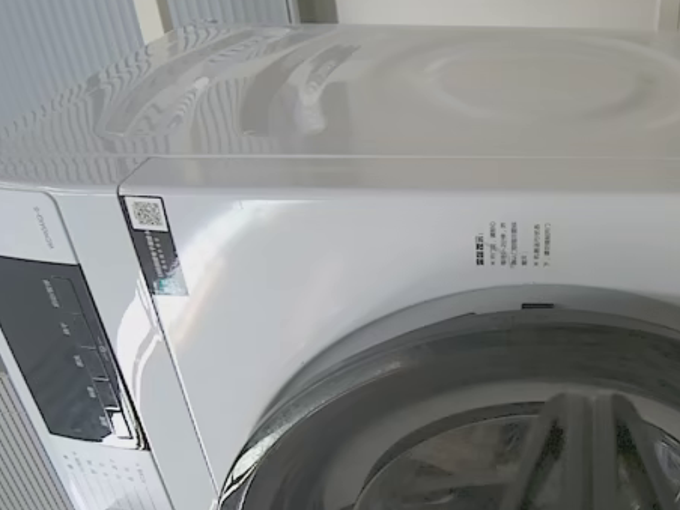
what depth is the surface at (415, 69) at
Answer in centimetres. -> About 60.5 cm.
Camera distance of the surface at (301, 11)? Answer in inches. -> Estimated at 49.2 in.
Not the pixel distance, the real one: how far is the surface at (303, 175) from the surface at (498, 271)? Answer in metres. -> About 0.125 m, straight-line.
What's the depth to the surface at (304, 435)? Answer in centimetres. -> The surface at (304, 435) sits about 46.4 cm away.
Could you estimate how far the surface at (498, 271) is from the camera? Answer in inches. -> Close to 16.9 in.
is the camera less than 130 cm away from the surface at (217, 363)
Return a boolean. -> true
